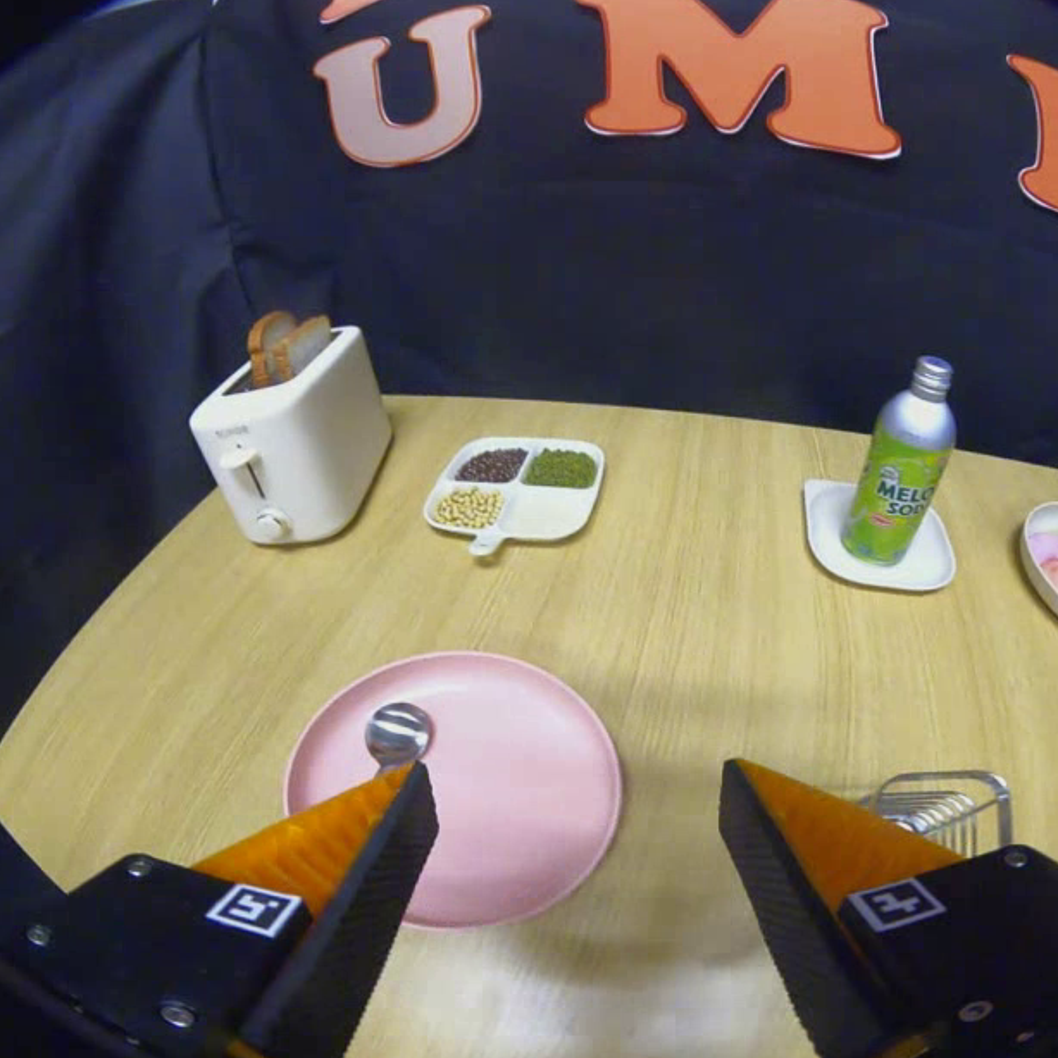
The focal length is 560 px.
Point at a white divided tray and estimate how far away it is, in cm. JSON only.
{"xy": [557, 512], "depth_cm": 49.2}
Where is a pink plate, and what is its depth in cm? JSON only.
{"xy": [514, 767], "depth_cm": 31.0}
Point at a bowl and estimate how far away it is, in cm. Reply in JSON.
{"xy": [1039, 569], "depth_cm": 36.3}
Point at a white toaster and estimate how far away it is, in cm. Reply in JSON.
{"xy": [293, 448], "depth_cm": 41.4}
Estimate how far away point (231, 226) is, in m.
0.655
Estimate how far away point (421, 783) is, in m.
0.128
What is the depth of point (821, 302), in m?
0.559
